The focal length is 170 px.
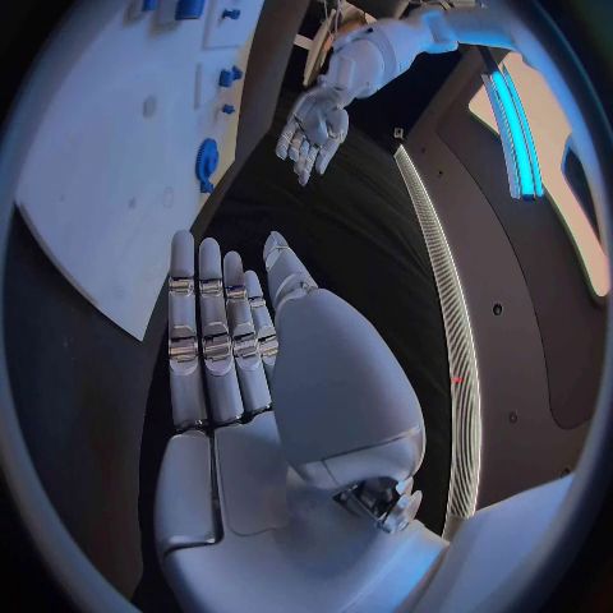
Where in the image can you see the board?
[116, 167]

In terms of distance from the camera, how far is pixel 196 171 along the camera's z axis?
259 mm

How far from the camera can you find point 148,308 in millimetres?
200

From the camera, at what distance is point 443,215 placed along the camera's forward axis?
4.987ft

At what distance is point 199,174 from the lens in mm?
262

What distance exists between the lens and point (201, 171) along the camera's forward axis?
0.262m

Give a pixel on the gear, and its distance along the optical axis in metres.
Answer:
[208,161], 0.267 metres
